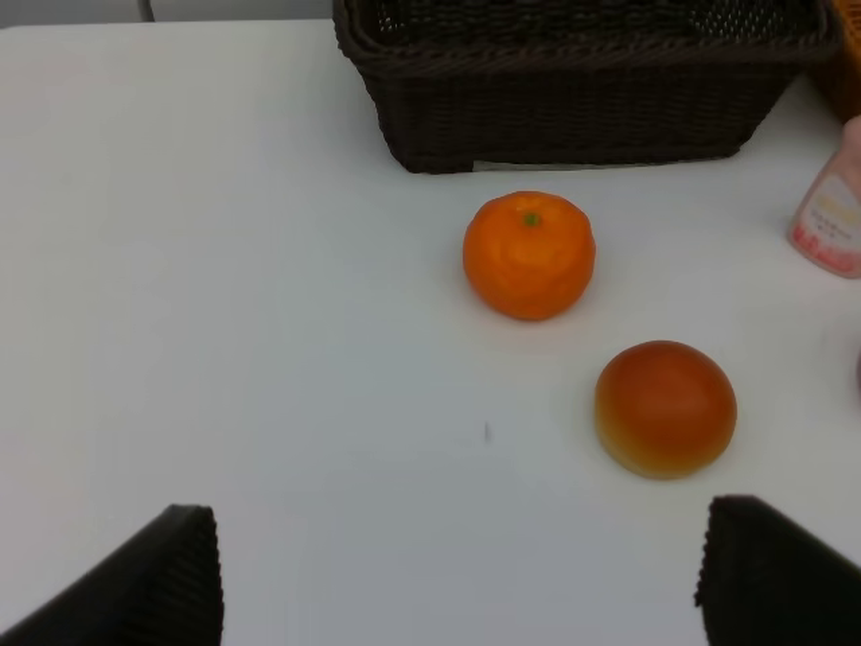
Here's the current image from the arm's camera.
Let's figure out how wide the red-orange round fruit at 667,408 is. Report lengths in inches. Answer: 2.4 in or so.
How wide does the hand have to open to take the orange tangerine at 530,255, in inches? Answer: Looks like 2.7 in.
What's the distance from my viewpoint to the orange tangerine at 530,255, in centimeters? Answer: Roughly 41.1 cm from the viewpoint.
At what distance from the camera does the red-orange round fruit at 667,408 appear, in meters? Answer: Looks like 0.355 m.
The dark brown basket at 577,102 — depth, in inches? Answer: Close to 18.0 in.
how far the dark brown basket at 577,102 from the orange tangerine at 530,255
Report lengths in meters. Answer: Close to 0.105 m.
